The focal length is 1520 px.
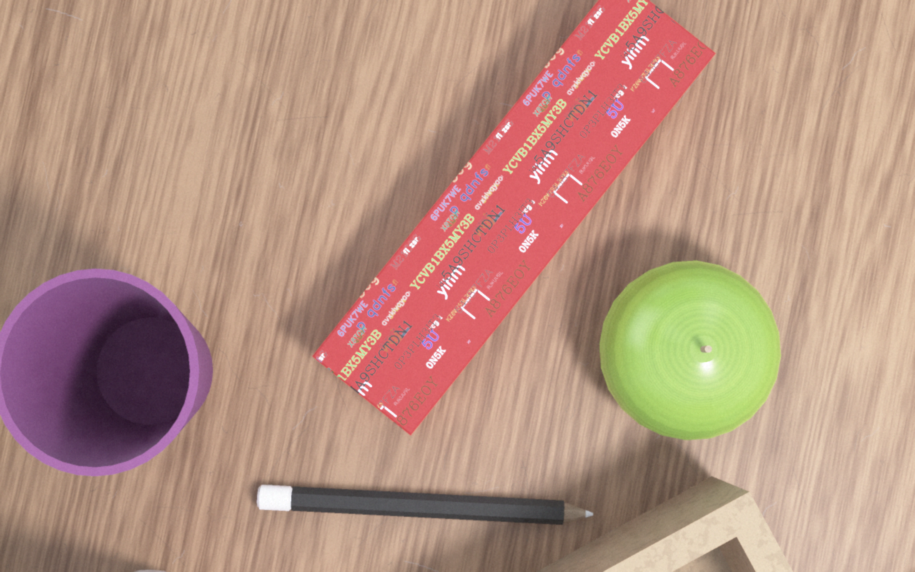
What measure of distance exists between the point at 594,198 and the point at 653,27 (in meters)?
0.070

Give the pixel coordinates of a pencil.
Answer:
(417, 505)

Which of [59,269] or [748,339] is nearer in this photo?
[748,339]

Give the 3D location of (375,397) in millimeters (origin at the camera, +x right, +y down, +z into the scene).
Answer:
(-31, 42, 574)

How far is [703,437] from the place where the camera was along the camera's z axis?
0.571 m

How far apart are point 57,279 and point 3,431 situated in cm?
12.3

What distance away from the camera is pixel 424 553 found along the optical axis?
0.605m

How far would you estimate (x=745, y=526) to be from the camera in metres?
0.532

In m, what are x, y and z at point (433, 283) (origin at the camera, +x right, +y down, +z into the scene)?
(-0.009, -0.001, 0.576)

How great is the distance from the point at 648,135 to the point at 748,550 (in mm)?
160

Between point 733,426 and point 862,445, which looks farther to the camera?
point 862,445

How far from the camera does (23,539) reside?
0.604 metres

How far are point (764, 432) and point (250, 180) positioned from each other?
9.05 inches

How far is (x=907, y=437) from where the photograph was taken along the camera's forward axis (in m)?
0.609

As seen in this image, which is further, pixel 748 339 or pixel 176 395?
pixel 176 395

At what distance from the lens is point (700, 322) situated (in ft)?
1.802

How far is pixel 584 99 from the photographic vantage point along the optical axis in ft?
1.904

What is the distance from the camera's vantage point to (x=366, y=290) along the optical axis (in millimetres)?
576
